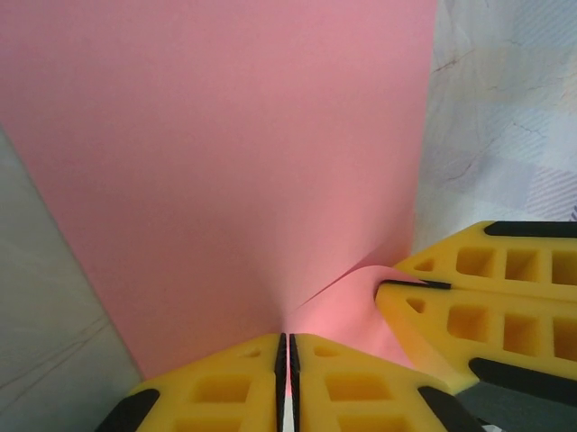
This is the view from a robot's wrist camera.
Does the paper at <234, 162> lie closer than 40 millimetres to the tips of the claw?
Nope.

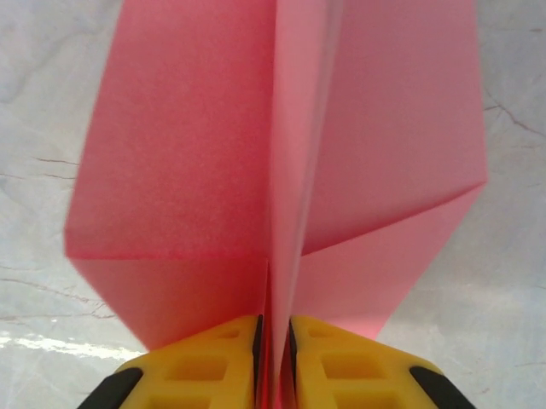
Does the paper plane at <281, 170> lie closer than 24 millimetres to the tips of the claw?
Nope.

